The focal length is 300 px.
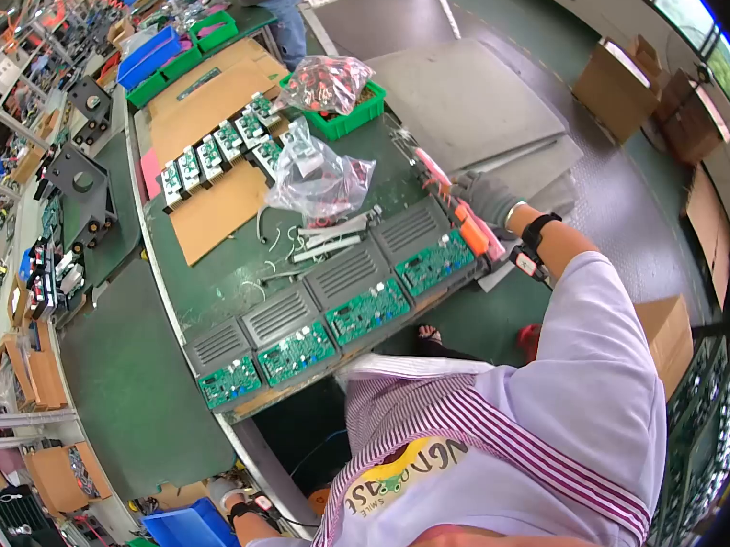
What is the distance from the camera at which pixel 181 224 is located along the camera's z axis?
0.62m

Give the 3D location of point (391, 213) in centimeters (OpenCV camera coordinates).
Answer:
(5.5, -12.4, 60.3)

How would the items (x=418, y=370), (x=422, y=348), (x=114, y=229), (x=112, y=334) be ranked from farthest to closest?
(x=422, y=348) > (x=114, y=229) > (x=112, y=334) > (x=418, y=370)

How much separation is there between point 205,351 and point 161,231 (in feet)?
1.16

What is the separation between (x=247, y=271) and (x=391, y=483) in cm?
50.5

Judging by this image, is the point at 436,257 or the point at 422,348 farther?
the point at 422,348

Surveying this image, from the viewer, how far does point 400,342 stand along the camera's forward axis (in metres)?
1.26

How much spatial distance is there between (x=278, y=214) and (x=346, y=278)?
0.730 feet

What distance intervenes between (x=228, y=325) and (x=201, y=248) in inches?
8.09

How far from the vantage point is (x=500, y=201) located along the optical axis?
0.44 meters

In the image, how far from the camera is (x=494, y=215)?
444 millimetres

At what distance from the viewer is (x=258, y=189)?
24.91 inches

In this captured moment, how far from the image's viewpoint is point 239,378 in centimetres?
49.9

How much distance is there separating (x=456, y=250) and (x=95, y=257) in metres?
1.01

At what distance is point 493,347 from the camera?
127.9 cm

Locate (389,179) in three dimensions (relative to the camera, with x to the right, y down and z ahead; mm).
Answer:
(55, -206, 622)

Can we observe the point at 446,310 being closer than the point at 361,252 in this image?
No

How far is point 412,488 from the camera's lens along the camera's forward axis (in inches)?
8.07

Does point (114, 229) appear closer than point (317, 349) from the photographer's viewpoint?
No

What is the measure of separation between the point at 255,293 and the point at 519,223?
51.6cm

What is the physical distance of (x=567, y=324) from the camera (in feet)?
0.77

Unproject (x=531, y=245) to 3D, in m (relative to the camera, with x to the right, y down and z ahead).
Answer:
(0.243, -0.040, 0.377)

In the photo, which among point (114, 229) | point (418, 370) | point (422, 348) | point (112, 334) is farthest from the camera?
point (422, 348)
